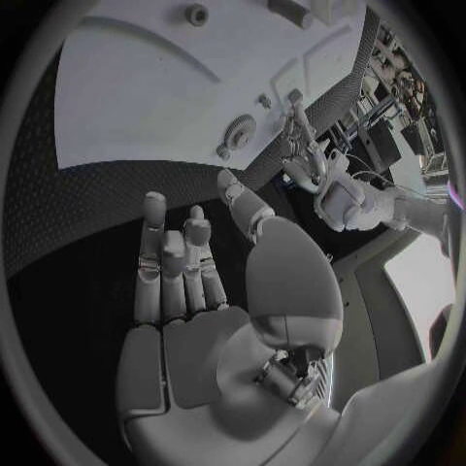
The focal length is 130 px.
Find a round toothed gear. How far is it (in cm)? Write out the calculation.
Location: (242, 130)
Endpoints: (226, 146), (254, 118)
Size in the image = √((254 - 226)² + (146 - 118)²) = 40 px
Real size ≈ 6.0 cm
Depth = focal length × real size / size in the image = 130 × 6.0 / 40 = 19.5 cm
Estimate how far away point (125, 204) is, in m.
0.171
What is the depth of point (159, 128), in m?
0.114
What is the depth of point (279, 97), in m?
0.166
